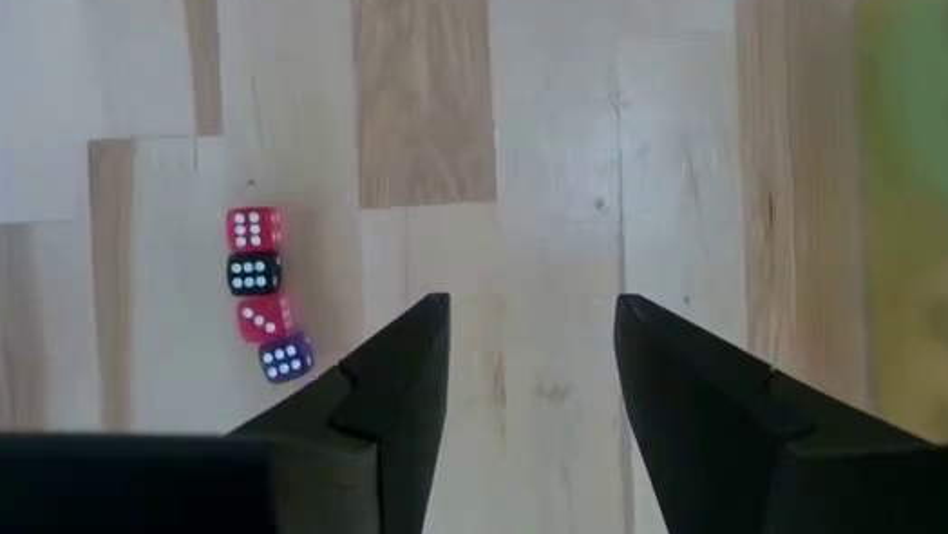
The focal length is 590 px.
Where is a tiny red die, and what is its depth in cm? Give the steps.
Position in the image: (266, 323)
Endpoints: (237, 323), (292, 312)
Apparent size = sqrt((292 - 237)^2 + (323 - 312)^2) = 56 px
Physical size ≈ 1.7 cm
Distance = focal length * physical size / apparent size = 590 * 1.7 / 56 = 17.9 cm
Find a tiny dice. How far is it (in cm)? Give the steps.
Position in the image: (254, 268)
Endpoints: (229, 275), (281, 271)
Apparent size = sqrt((281 - 229)^2 + (275 - 271)^2) = 52 px
Physical size ≈ 1.6 cm
Distance = focal length * physical size / apparent size = 590 * 1.6 / 52 = 18.2 cm
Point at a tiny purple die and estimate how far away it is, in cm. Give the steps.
Position in the image: (286, 355)
Endpoints: (263, 367), (311, 350)
Apparent size = sqrt((311 - 263)^2 + (367 - 350)^2) = 51 px
Physical size ≈ 1.5 cm
Distance = focal length * physical size / apparent size = 590 * 1.5 / 51 = 17.4 cm
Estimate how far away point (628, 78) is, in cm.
20.6
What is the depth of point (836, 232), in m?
0.21
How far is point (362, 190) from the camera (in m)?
0.20
